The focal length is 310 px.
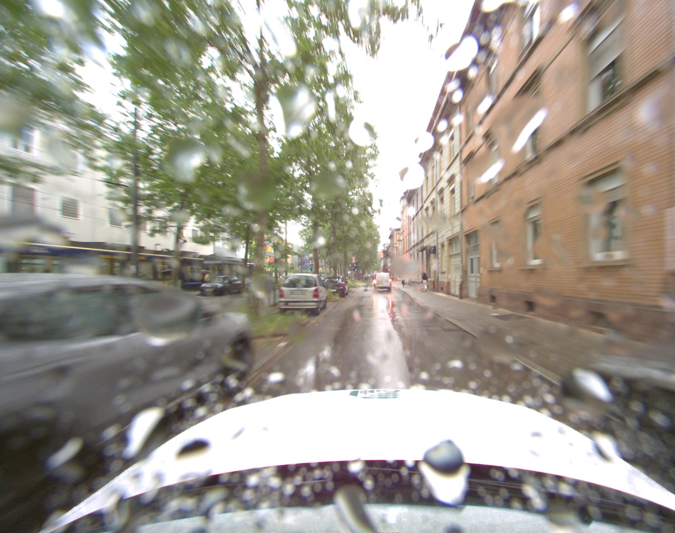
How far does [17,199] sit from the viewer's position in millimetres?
22058

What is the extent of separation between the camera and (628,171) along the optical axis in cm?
536

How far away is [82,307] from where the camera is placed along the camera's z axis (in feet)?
8.00

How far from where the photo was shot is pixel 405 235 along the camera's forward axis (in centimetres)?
4565

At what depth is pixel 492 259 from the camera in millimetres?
11992

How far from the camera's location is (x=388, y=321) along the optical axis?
9827mm

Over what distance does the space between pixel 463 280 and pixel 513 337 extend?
10.1 metres

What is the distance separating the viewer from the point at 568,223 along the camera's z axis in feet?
23.4

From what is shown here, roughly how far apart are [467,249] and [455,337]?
9976 mm

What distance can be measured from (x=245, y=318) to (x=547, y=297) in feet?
25.8

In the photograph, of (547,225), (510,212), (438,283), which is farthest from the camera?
(438,283)

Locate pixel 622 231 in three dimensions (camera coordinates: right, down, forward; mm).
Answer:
(5580, -674, 5454)

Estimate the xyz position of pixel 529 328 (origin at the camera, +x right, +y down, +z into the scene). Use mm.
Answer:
(4779, 1524, 7122)

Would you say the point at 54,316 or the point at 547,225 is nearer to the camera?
the point at 54,316

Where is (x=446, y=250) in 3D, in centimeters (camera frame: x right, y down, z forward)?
(732, -105, 1978)

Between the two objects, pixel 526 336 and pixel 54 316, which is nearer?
pixel 54 316

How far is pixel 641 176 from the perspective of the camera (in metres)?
5.06

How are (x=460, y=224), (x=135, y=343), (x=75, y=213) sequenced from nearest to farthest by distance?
1. (x=135, y=343)
2. (x=460, y=224)
3. (x=75, y=213)

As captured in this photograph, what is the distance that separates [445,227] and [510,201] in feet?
31.8

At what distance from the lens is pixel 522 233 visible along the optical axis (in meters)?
9.49

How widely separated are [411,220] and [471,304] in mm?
26232

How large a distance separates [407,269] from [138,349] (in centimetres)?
4371
